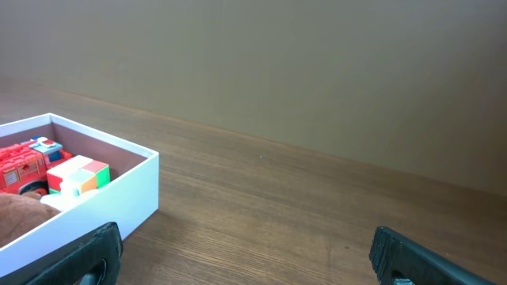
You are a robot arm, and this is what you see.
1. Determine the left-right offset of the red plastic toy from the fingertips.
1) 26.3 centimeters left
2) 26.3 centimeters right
1
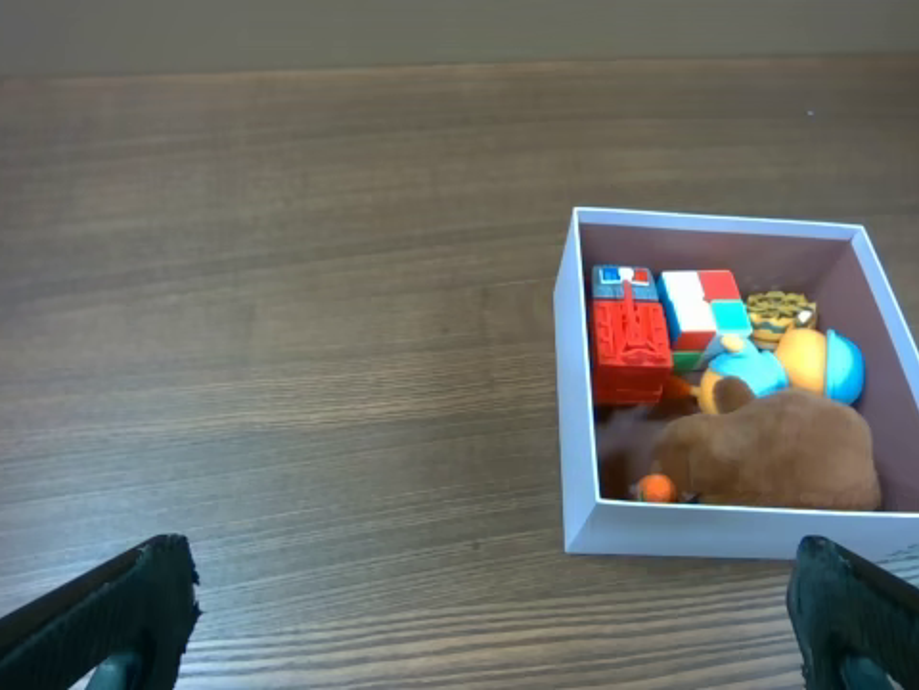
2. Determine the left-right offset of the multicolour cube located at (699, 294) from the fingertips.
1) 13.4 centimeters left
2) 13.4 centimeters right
2
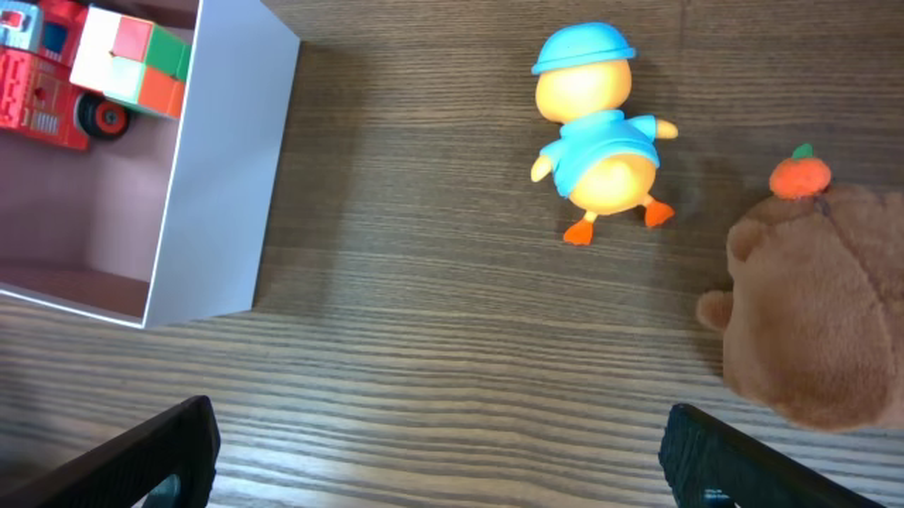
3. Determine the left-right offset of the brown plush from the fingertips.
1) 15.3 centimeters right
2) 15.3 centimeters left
1
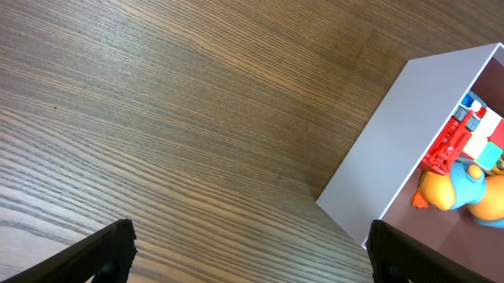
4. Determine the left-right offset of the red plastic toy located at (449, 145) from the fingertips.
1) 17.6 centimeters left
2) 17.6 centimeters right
2
